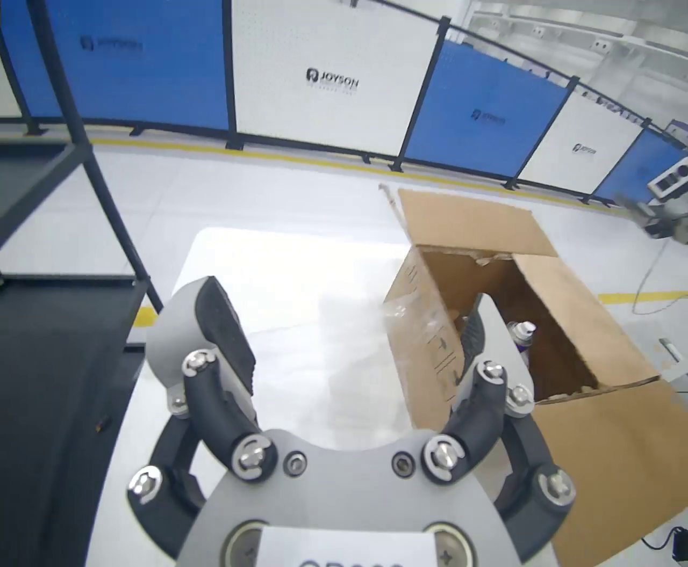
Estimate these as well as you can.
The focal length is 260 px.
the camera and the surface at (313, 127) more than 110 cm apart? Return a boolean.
True
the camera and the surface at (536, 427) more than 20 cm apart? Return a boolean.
False
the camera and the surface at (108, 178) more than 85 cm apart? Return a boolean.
True
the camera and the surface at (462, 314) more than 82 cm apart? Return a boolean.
False
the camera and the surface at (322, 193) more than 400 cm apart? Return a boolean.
False
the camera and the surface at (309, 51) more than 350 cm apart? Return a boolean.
False
